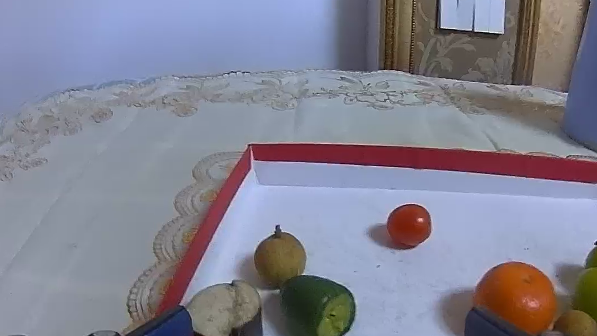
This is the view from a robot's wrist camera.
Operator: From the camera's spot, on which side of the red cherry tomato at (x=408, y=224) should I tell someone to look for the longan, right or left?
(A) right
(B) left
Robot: (B) left
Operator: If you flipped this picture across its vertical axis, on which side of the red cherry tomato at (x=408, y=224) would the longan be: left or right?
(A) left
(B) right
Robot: (B) right
